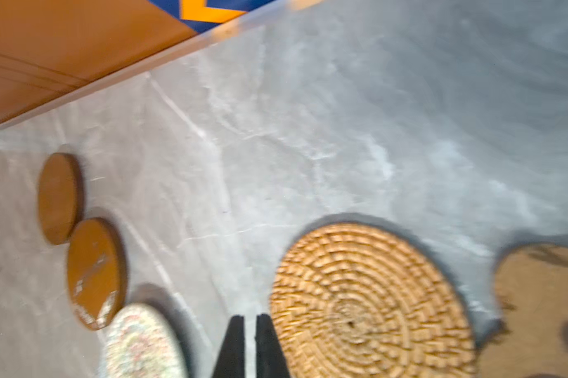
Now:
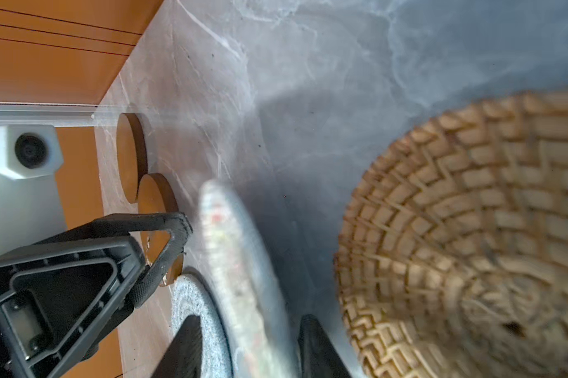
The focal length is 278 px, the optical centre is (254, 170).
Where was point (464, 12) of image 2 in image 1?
[347, 172]
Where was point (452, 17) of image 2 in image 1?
[342, 173]
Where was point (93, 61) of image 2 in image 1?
[18, 90]
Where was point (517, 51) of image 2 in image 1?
[365, 196]
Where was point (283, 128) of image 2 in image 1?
[246, 204]
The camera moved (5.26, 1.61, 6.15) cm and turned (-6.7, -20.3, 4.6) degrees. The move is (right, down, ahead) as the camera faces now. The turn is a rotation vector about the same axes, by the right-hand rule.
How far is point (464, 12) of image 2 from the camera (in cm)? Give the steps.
In image 1: (347, 172)
Lens distortion: small, but non-square pixels can throw off triangulation
Depth: about 7.4 cm
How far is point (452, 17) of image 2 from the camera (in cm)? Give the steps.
In image 1: (342, 173)
Lens distortion: small, but non-square pixels can throw off triangulation
Depth: about 7.6 cm
